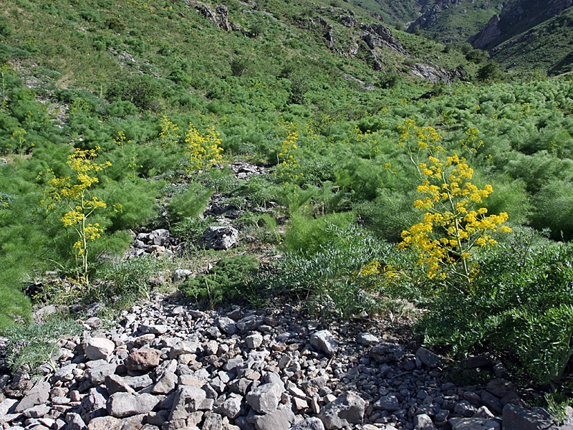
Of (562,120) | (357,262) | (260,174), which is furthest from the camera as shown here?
(562,120)

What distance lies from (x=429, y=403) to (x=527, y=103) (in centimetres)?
1945

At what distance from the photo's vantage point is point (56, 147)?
32.9 feet

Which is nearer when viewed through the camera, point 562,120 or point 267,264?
point 267,264

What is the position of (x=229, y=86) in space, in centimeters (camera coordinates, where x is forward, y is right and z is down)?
(2413, -384, -864)

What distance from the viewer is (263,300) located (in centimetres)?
410

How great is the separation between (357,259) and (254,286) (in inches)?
50.8

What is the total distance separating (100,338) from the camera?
11.8ft

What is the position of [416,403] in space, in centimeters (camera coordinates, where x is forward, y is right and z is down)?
(257, 92, 133)

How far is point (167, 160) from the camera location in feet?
33.5

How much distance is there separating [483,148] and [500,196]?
5563 mm

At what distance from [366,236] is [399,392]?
2032 mm

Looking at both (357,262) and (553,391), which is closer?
(553,391)

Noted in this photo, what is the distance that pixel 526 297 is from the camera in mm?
2631

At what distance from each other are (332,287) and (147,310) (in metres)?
2.22

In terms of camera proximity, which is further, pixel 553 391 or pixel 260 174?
pixel 260 174

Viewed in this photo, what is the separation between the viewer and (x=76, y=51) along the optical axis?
21.4m

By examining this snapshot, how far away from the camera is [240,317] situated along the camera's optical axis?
12.9 ft

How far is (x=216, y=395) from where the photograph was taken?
2.80m

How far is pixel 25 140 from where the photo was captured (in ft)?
34.8

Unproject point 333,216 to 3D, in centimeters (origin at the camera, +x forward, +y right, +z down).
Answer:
(509, 66, 2)

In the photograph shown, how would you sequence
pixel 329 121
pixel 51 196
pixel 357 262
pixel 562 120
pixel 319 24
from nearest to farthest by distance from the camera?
pixel 357 262
pixel 51 196
pixel 562 120
pixel 329 121
pixel 319 24

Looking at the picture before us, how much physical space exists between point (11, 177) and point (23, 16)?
22425 millimetres
